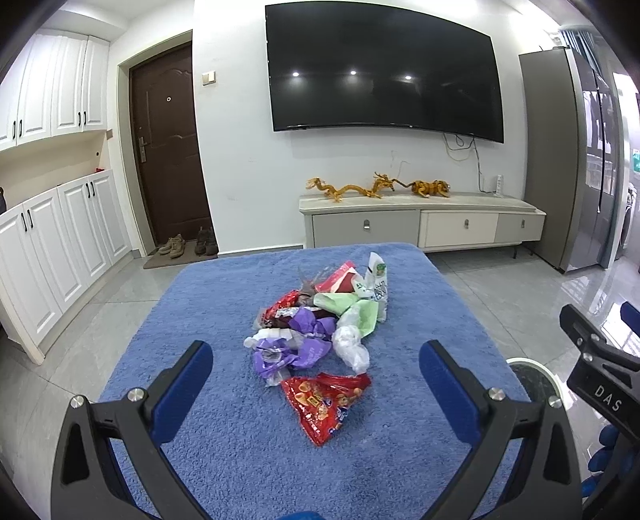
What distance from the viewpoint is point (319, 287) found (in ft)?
1.193

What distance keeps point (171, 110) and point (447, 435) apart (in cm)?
251.6

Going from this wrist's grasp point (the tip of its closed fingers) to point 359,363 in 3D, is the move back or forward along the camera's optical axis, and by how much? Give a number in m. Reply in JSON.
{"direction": "forward", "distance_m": 0.123}

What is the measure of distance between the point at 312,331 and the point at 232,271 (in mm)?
303

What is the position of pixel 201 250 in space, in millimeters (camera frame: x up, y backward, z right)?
(151, -1779, -906)

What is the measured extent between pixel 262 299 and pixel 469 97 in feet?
5.644

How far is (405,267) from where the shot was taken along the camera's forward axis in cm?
48.5

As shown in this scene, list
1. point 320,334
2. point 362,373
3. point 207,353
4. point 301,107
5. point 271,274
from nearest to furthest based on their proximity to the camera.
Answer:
point 207,353 → point 362,373 → point 320,334 → point 271,274 → point 301,107

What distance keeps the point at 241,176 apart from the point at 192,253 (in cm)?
87.4

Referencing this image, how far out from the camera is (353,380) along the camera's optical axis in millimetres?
222

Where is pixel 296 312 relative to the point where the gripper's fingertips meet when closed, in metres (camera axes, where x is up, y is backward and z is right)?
(-0.022, -0.196, -0.027)

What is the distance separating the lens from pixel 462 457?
6.13 inches

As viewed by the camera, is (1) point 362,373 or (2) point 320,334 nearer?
(1) point 362,373

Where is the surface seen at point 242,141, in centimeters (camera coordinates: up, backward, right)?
(75.4, -125.2, -43.4)

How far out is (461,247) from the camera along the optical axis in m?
1.344

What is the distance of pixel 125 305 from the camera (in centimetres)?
129.9

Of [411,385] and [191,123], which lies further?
[191,123]

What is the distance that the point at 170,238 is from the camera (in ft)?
6.494

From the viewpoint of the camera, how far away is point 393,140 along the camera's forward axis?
129.1cm

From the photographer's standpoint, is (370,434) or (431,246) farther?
(431,246)

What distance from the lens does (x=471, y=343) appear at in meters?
0.289

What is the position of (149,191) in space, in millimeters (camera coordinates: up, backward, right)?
(750, -1881, -1601)

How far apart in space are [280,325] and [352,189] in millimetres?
1167

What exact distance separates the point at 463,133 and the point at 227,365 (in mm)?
1725

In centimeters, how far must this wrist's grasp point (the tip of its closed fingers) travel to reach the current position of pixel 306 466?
15.9

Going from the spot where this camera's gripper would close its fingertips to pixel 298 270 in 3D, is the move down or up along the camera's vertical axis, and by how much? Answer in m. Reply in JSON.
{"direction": "up", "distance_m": 0.033}

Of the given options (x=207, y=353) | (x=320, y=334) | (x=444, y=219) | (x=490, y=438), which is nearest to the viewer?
(x=490, y=438)
